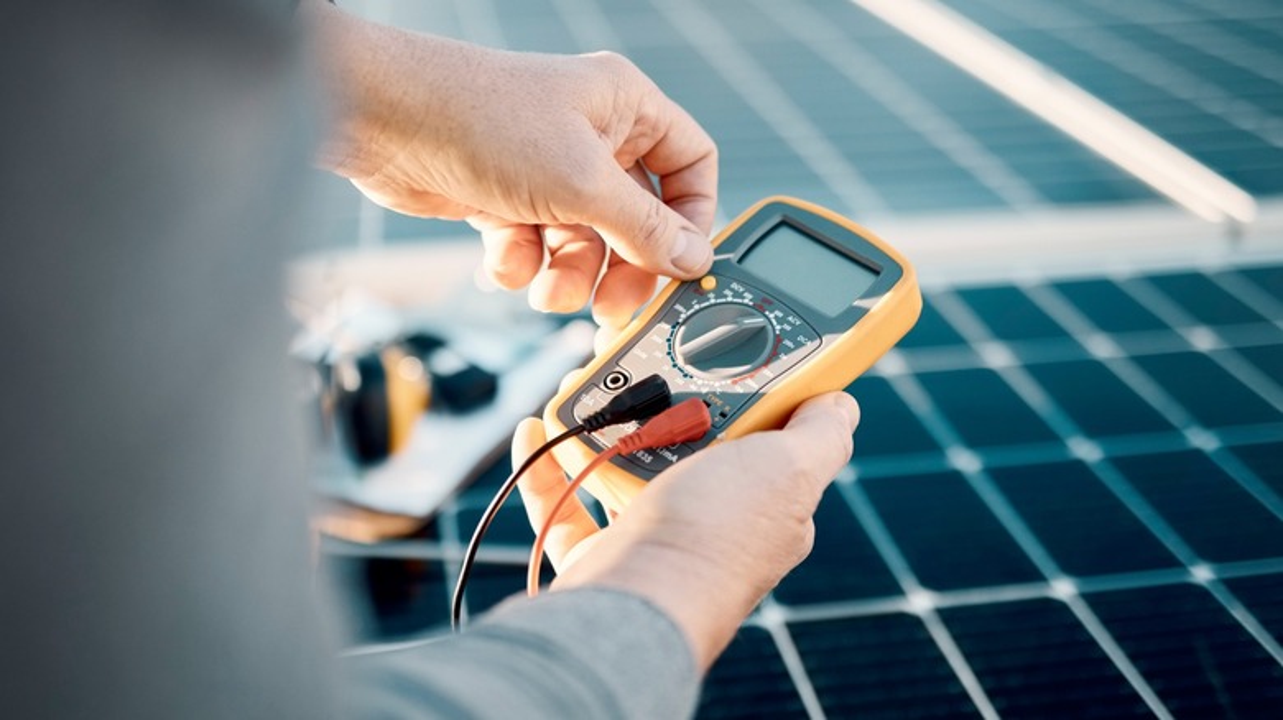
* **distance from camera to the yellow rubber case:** 63.3 cm.
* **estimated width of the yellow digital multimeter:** 7.6 cm.
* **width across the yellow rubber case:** 7.6 cm.
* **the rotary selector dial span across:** 4.1 cm.
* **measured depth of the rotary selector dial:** 65.8 cm.
